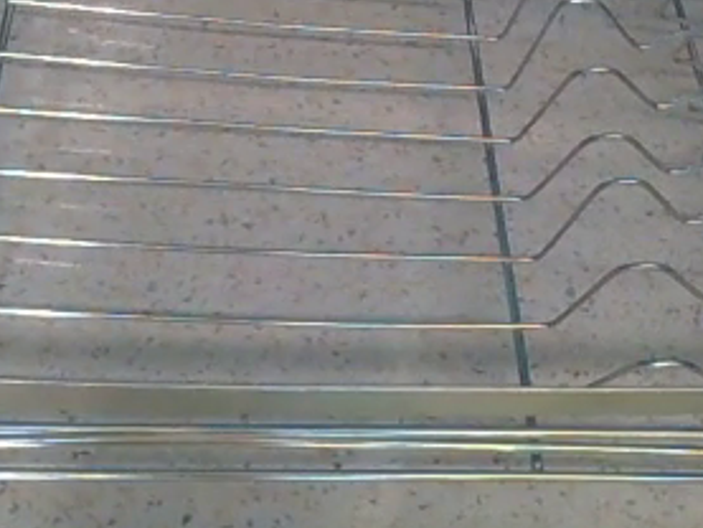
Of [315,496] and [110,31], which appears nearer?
[315,496]

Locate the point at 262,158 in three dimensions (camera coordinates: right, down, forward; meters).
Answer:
(-0.036, -0.043, 0.419)

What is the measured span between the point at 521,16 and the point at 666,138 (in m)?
0.097

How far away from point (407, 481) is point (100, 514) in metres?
0.103

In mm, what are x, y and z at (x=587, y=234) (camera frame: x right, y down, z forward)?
(101, -12, 420)

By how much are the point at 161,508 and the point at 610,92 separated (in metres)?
0.291

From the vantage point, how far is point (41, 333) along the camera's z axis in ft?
1.167

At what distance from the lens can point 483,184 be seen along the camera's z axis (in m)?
0.428

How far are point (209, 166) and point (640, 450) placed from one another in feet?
0.672

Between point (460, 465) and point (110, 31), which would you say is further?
point (110, 31)

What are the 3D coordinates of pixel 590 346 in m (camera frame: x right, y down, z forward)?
(0.095, 0.033, 0.385)

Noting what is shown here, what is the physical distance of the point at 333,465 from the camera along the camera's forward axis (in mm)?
340

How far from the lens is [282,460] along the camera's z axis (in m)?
0.339

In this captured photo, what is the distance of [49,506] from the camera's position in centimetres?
31.8

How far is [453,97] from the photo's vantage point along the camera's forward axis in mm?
457

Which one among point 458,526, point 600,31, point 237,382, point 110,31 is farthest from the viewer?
point 600,31

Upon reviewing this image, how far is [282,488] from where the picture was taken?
0.332m

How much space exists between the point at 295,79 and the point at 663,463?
228 millimetres

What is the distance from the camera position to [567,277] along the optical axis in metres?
0.404

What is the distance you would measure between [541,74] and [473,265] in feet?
0.410

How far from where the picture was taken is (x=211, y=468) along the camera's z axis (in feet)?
1.092

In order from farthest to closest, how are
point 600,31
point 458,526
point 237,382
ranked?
point 600,31, point 237,382, point 458,526

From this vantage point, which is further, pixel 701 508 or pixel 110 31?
pixel 110 31
